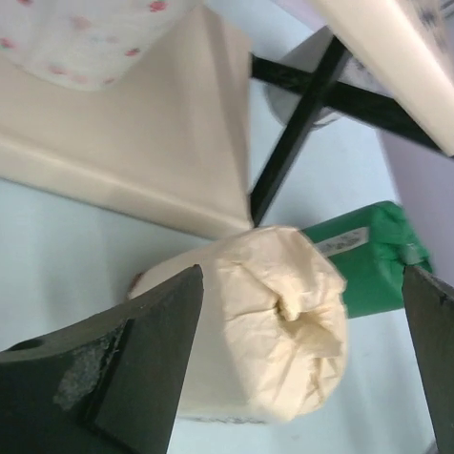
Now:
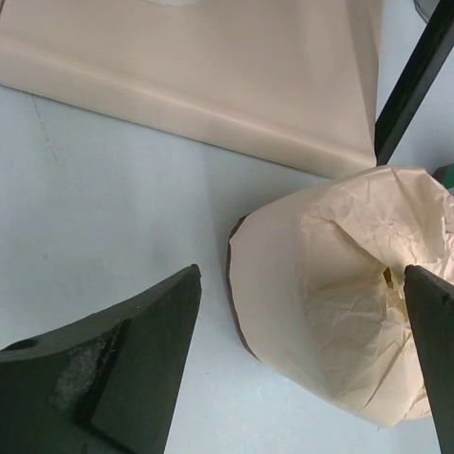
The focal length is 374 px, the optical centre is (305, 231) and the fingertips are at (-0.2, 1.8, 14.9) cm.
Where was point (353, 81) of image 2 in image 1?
[229, 161]
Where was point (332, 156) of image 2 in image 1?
[217, 221]
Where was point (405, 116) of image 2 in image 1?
[272, 190]
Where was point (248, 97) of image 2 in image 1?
[146, 171]
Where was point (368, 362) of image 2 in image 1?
[271, 368]
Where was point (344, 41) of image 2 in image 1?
[223, 130]
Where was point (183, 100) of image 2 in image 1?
[90, 170]
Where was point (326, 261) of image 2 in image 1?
[237, 293]
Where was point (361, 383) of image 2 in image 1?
[267, 385]
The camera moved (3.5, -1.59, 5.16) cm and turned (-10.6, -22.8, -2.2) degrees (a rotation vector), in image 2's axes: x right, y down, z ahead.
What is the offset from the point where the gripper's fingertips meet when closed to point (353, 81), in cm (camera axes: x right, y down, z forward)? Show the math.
In image 1: (229, 161)
Lens distortion: small
Corrected for the turn = (229, 161) rotated by (10.6, 22.8, 2.2) degrees = (385, 85)
Parallax in x = 385 - 353 = 32 px
Pixels from centre = 385 - 305 = 80 px
Depth = (focal length * move right - pixels from centre * move ahead) / parallax = (374 * 3.5 - 80 * 5.16) / 32 = (1309 - 412.8) / 32 = 896.2 / 32 = 28.0 cm
Right of the camera = (x - centre x) * depth / focal length = (353 - 305) * 28.0 / 374 = 3.6 cm
Down from the camera = (y - centre y) * depth / focal length = (81 - 231) * 28.0 / 374 = -11.2 cm
Offset = (right, down, depth) - fingertips = (3.6, -11.2, 28.0) - (-0.2, 1.8, 14.9) = (3.8, -13.0, 13.1) cm
Between the fingers? no
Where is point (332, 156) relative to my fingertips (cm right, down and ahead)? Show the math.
In image 1: (217, 221)
Lens distortion: small
Corrected for the turn = (217, 221) rotated by (10.6, 22.8, 2.2) degrees = (370, 150)
Parallax in x = 370 - 332 = 38 px
Pixels from centre = 370 - 305 = 65 px
Depth = (focal length * move right - pixels from centre * move ahead) / parallax = (374 * 3.5 - 65 * 5.16) / 38 = (1309 - 335.4) / 38 = 973.6 / 38 = 25.6 cm
Right of the camera = (x - centre x) * depth / focal length = (332 - 305) * 25.6 / 374 = 1.8 cm
Down from the camera = (y - centre y) * depth / focal length = (156 - 231) * 25.6 / 374 = -5.1 cm
Offset = (right, down, depth) - fingertips = (1.8, -5.1, 25.6) - (-0.2, 1.8, 14.9) = (2.0, -6.9, 10.7) cm
Between the fingers? no
